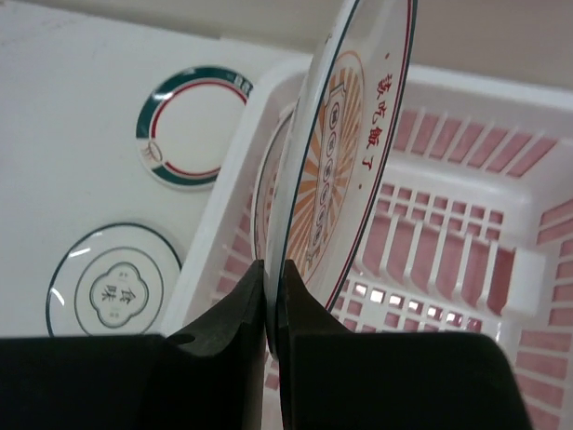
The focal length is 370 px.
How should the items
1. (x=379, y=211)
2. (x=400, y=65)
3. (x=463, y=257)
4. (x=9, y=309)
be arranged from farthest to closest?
(x=9, y=309) → (x=379, y=211) → (x=463, y=257) → (x=400, y=65)

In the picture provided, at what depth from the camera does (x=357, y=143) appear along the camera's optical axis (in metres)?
0.186

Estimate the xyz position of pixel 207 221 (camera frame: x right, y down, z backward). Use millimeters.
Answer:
(-64, 6, -298)

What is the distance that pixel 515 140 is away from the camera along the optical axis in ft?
1.074

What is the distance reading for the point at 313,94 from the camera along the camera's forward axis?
103 millimetres

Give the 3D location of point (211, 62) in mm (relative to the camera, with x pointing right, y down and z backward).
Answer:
(-107, -218, -527)

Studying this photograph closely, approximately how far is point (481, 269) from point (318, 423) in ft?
1.314

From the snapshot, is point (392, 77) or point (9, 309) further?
point (9, 309)

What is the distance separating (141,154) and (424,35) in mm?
377

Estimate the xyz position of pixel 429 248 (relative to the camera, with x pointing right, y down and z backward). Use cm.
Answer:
(15.4, 3.6, -39.5)

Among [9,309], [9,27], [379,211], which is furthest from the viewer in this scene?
[9,27]

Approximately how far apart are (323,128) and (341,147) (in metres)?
0.026

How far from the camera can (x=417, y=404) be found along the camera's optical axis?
3.0cm

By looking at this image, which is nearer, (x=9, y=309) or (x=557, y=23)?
(x=557, y=23)

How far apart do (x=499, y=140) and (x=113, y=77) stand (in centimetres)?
51.8

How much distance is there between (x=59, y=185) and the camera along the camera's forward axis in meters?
0.508

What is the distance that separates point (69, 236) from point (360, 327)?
1.275 ft

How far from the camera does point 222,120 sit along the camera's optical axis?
49.0cm

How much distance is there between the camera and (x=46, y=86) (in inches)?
22.14

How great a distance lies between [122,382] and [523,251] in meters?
0.388

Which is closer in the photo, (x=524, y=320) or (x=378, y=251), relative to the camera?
(x=524, y=320)

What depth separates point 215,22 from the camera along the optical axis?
0.519 meters

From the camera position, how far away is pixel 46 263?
477 millimetres
